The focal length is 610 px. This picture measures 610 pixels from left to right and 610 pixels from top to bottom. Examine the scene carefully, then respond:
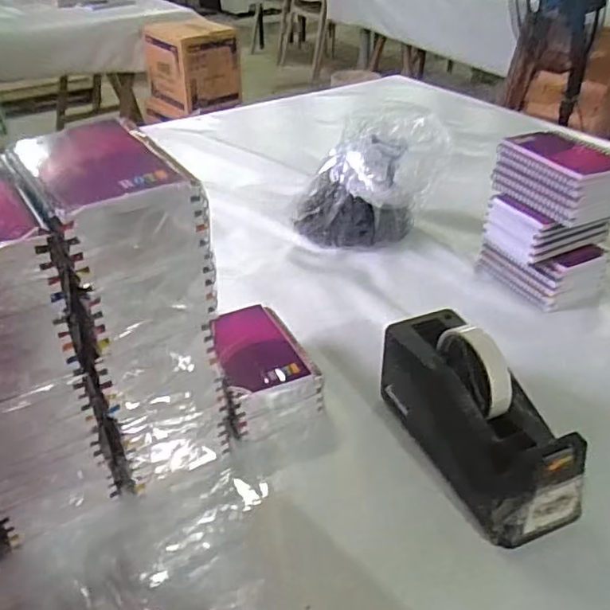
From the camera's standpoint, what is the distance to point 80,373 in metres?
0.41

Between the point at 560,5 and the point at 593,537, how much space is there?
2.04 meters

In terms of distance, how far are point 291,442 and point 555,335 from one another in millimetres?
337

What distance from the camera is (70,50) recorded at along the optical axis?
2060mm

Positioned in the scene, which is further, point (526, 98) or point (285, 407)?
point (526, 98)

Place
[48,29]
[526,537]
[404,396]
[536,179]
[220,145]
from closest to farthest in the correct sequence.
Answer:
[526,537] < [404,396] < [536,179] < [220,145] < [48,29]

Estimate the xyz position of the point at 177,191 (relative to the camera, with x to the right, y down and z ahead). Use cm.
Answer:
(-8.0, -7.1, 38.1)

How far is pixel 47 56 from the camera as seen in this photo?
201.5 centimetres

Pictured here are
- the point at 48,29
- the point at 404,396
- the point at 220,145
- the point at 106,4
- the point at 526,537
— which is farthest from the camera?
the point at 106,4

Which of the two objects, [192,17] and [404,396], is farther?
[192,17]

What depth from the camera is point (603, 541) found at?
0.47 m

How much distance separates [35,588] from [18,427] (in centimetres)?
14.3

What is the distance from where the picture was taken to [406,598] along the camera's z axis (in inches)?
17.48

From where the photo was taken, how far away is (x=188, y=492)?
528 mm

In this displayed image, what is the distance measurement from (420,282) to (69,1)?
2273 mm

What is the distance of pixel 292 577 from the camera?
0.47 m

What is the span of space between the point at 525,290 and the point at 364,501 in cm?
37.3

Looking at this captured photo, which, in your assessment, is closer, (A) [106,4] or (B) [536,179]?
(B) [536,179]

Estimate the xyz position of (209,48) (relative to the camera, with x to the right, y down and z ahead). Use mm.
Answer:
(-339, -914, 2167)

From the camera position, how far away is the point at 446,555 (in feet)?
1.56

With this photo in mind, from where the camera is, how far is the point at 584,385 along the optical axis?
2.054 ft

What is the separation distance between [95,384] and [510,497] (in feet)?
1.04

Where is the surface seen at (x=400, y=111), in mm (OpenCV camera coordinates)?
(133, -268, 843)
